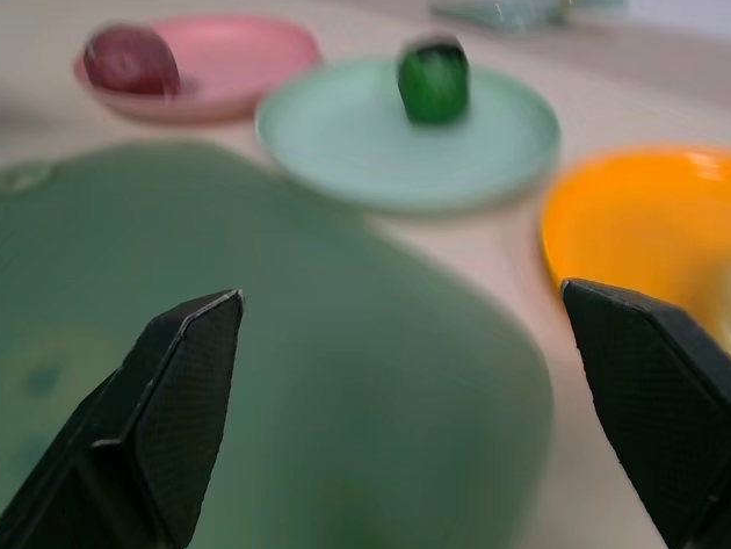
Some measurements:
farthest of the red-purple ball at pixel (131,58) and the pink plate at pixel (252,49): The pink plate
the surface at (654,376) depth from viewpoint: 7.0 centimeters
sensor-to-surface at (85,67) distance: 32.3 centimeters
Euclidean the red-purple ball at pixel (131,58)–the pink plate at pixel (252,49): 13.2 centimeters
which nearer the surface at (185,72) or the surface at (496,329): The surface at (496,329)
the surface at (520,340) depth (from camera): 19.6 centimeters
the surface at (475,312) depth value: 20.8 centimeters
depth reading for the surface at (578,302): 9.4 centimeters
